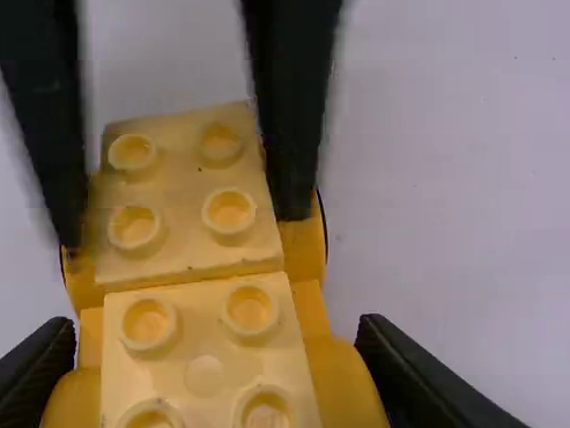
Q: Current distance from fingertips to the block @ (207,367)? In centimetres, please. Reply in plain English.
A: The gap from the gripper tips to the block @ (207,367) is around 2.8 centimeters.
